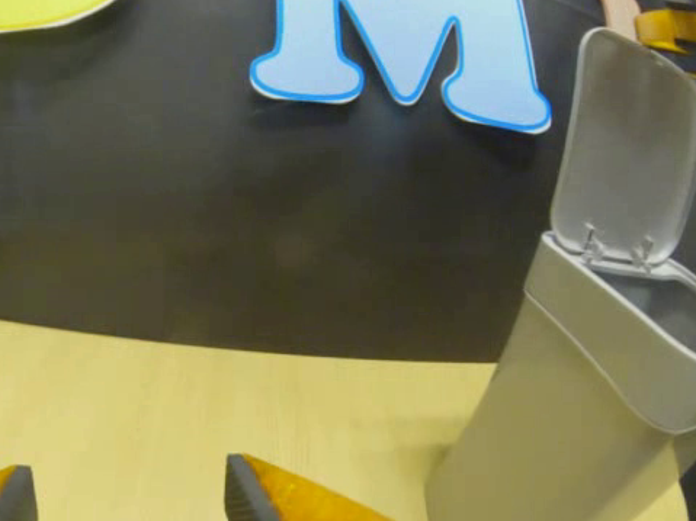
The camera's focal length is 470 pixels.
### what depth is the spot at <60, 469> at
Estimated at 0.396 m.

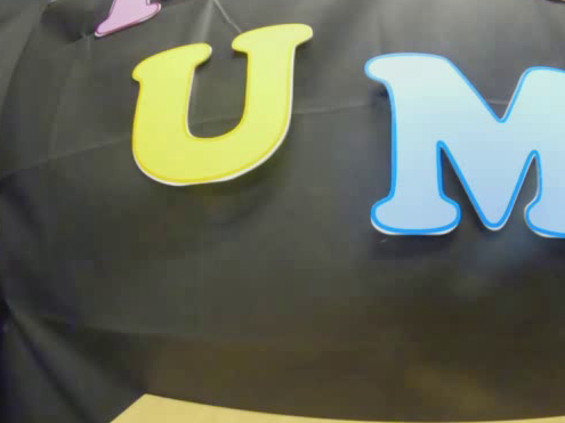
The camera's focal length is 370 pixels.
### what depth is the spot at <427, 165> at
Estimated at 0.526 m.

